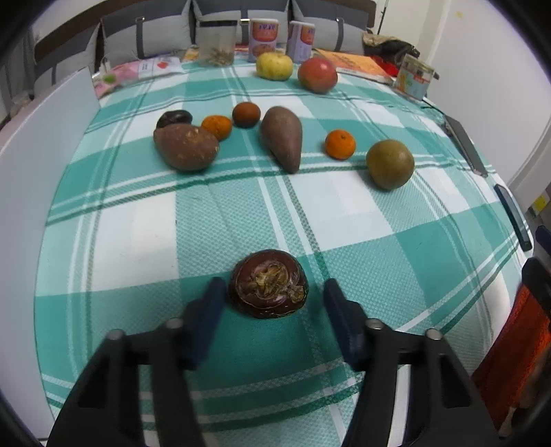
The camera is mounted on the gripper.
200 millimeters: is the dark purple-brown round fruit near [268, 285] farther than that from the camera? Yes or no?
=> No
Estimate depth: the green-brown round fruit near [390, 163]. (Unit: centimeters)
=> 16.2
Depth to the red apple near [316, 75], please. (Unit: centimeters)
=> 26.7
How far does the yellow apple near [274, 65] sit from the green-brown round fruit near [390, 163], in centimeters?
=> 27.4
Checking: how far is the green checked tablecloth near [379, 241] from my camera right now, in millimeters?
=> 155
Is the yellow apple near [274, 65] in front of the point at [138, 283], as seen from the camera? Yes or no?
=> No
